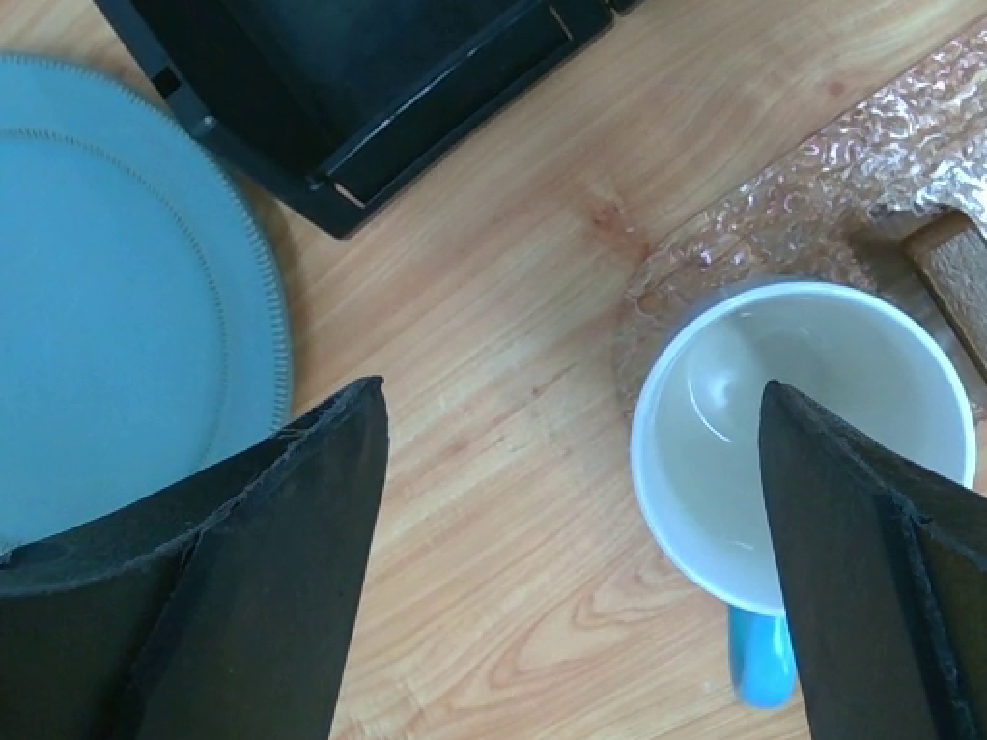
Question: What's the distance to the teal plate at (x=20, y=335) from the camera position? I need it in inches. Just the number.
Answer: 13.0

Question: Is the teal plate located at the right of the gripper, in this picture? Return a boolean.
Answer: False

